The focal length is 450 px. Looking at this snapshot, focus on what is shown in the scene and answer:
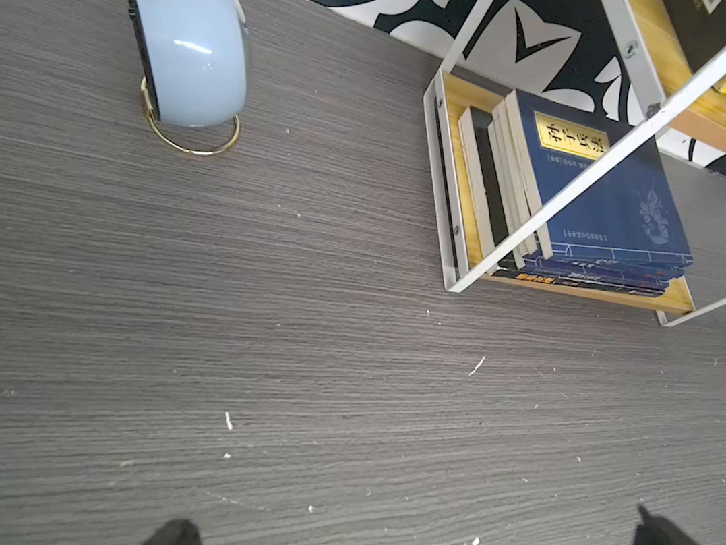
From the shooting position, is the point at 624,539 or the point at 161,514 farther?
the point at 624,539

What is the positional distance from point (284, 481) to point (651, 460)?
0.330 metres

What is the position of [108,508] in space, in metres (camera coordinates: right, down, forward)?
(-0.122, 0.108, 0.233)

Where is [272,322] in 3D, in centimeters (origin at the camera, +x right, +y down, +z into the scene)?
(-5.7, 3.0, 30.4)

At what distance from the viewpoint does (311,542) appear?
257mm

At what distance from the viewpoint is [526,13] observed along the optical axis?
506 mm

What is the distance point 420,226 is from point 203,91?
19.1 centimetres

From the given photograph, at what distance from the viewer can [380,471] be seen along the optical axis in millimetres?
288

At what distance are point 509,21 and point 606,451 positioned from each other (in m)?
0.440

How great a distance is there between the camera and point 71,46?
333 mm

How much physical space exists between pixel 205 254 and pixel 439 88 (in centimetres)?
25.9

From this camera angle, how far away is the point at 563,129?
1.185ft

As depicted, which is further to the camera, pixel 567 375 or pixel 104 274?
pixel 567 375

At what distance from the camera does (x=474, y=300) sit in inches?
14.91

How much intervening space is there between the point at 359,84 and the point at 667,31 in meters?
0.264

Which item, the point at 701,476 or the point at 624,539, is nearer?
the point at 624,539

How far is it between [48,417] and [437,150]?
0.339m

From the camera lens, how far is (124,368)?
26.2 cm

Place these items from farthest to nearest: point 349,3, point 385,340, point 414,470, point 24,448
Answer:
point 349,3
point 385,340
point 414,470
point 24,448

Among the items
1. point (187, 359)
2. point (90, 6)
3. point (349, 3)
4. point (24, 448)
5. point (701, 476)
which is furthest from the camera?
point (349, 3)

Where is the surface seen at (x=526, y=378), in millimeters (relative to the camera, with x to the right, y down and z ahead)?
(139, 83, 365)

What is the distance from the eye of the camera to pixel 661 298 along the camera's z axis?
0.423 m

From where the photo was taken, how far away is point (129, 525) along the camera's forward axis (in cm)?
23.2
